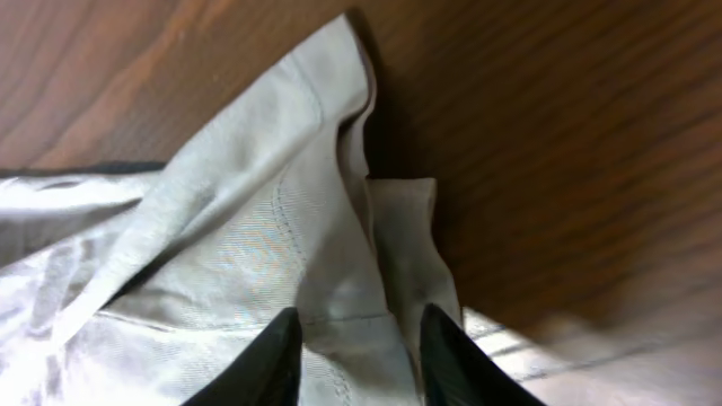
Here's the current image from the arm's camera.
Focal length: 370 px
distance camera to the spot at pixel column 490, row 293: 10.2 centimetres
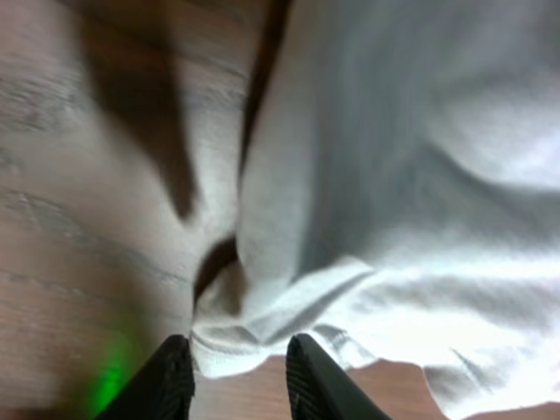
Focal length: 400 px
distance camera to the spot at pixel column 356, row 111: 9.2 centimetres
